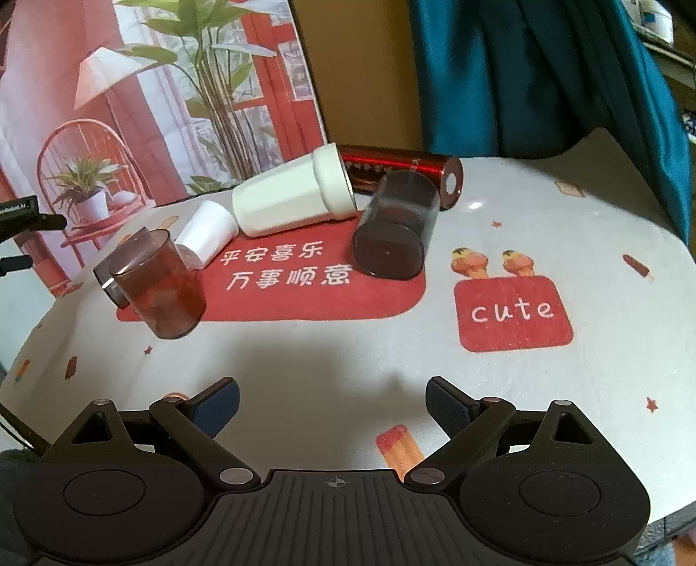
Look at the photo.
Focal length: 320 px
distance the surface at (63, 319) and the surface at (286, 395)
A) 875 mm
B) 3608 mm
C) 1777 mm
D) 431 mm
D

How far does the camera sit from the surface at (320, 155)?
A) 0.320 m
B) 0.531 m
A

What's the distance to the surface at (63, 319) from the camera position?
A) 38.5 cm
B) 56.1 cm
A

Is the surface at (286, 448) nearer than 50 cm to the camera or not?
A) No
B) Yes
B

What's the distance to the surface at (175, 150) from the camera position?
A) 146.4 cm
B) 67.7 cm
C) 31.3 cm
B

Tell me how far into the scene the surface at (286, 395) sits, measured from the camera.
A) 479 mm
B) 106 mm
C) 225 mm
C

